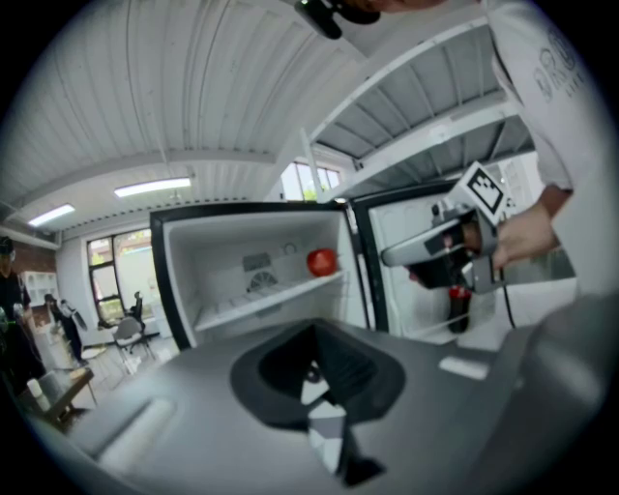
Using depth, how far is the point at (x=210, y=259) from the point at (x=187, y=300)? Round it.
~19 centimeters
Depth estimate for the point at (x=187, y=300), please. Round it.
~18 centimeters
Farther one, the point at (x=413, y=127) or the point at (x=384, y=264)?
the point at (x=413, y=127)
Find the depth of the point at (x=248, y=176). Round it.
~268 centimeters
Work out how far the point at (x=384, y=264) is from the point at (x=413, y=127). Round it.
~125 centimeters
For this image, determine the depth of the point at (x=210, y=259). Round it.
~34 centimeters
